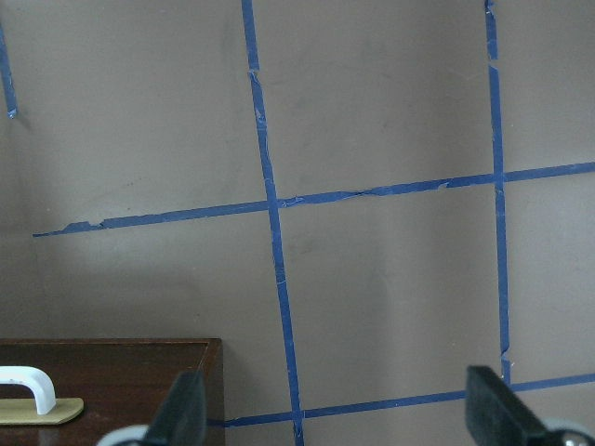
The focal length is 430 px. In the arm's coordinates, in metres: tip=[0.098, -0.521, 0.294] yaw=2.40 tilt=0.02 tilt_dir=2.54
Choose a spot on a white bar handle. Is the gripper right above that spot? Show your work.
White bar handle: at (23, 375)
Where the gripper would land: (307, 253)
Gap right in the image ≈ -0.206 m
Gap up in the image ≈ -0.058 m
Image right, in the arm's axes = (cos(yaw), sin(yaw)) = (cos(2.40), sin(2.40)) = (-0.737, 0.675)
Image up, in the arm's axes = (-sin(yaw), cos(yaw)) = (-0.675, -0.737)
Move = gap right × image right + gap up × image up = -0.206 × (-0.737, 0.675) + (-0.058) × (-0.675, -0.737) = (0.191, -0.096) m
Target = tip + move = (0.098, -0.521) + (0.191, -0.096) = (0.289, -0.617) m
Distance to move = √(0.191² + (-0.096)²) = 0.214 m
Lined up (within 0.02 m)? 0.214 ≥ 0.02, so no
